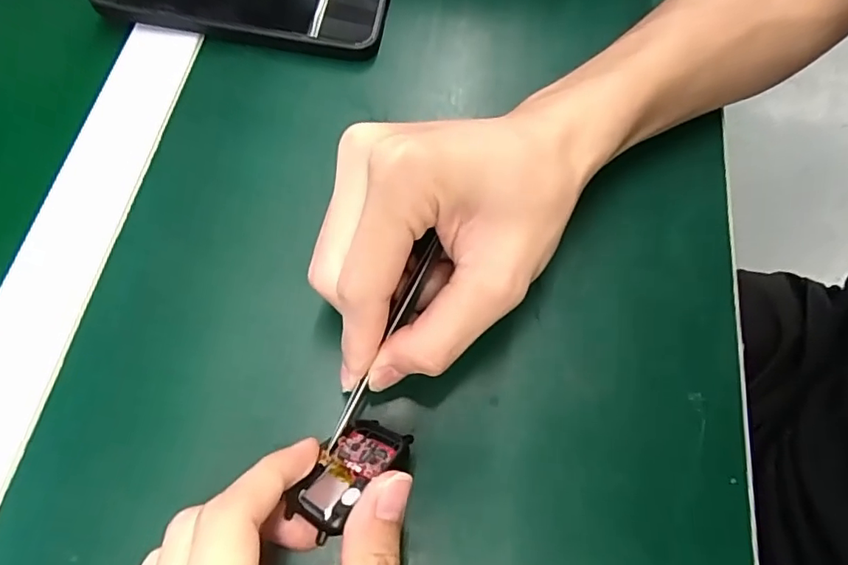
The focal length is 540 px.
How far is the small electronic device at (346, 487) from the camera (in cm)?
20.7
